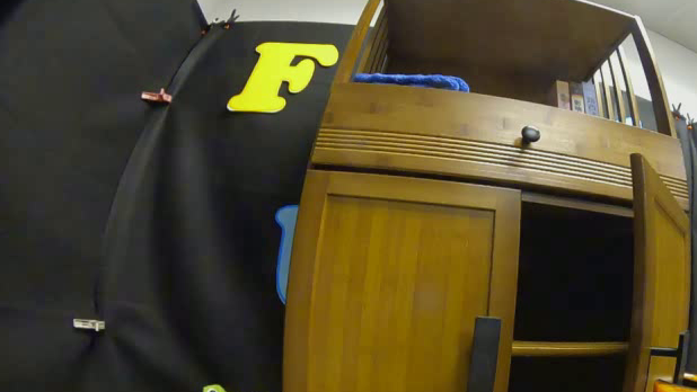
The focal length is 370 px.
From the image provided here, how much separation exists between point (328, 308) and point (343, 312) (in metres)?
0.019

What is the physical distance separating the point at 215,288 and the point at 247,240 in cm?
16.3

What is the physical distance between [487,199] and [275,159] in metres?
0.696

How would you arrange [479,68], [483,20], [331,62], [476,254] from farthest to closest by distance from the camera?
[331,62] > [479,68] > [483,20] > [476,254]

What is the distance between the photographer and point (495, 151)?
17.64 inches

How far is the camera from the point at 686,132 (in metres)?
1.043

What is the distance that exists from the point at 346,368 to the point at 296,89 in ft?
3.115

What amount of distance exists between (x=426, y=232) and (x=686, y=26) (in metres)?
2.585

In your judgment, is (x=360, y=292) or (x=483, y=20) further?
(x=483, y=20)

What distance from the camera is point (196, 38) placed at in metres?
1.211

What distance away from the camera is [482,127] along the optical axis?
46.6 centimetres

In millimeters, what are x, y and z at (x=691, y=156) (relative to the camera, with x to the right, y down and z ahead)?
(1400, -280, 1010)

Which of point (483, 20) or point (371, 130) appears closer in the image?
point (371, 130)

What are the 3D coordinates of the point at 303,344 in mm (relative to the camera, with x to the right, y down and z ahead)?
(-62, 195, 398)

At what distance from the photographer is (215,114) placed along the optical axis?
1.057m

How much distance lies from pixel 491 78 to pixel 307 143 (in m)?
0.563

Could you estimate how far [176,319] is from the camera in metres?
0.830

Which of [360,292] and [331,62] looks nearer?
[360,292]

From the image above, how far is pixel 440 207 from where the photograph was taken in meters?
0.431

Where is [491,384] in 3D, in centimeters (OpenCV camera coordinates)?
(15.0, 24.1, 32.9)

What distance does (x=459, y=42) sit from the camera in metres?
0.887

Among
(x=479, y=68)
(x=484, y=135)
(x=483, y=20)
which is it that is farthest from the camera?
(x=479, y=68)

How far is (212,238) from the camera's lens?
915 mm
